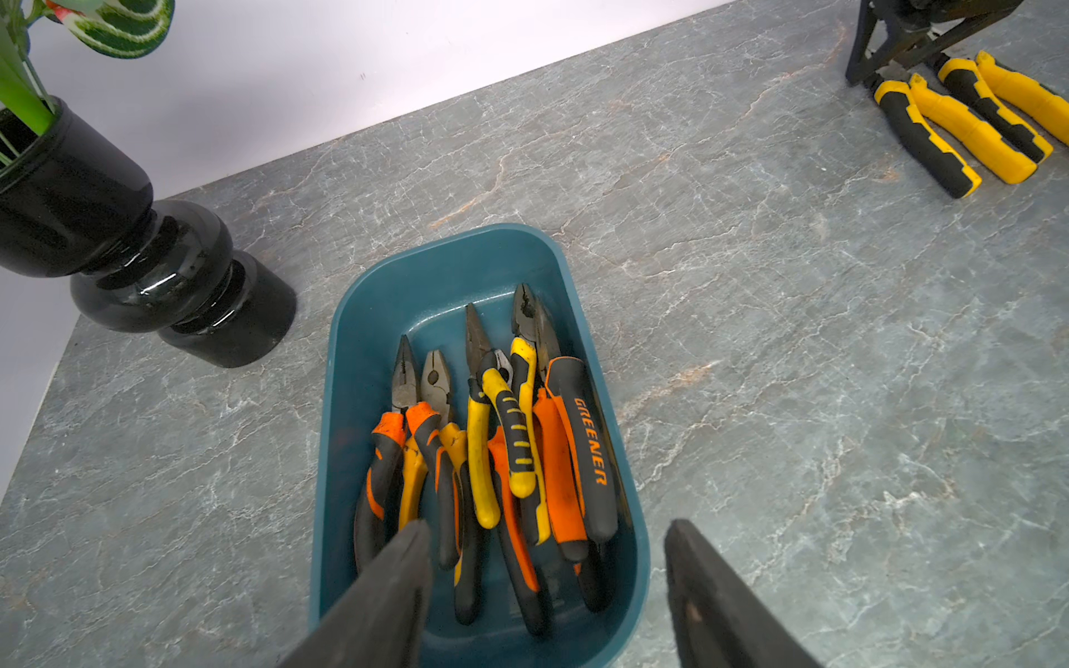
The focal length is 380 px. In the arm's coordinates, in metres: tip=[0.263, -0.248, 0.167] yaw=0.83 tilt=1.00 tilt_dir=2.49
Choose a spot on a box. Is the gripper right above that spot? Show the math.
Box: at (371, 323)
Where the gripper would land: (571, 551)
Gap right in the picture ≈ -0.144 m
Gap up in the picture ≈ 0.141 m
Picture right, in the arm's axes = (cos(yaw), sin(yaw)) = (cos(0.83), sin(0.83)) = (0.675, 0.738)
Picture up, in the arm's axes = (-sin(yaw), cos(yaw)) = (-0.738, 0.675)
Move = gap right × picture right + gap up × picture up = -0.144 × (0.675, 0.738) + 0.141 × (-0.738, 0.675) = (-0.201, -0.011) m
New position = tip + move = (0.263, -0.248) + (-0.201, -0.011) = (0.062, -0.259) m
Length of the move = √((-0.201)² + (-0.011)²) = 0.201 m
Lined up (within 0.02 m)? 0.201 ≥ 0.02, so no
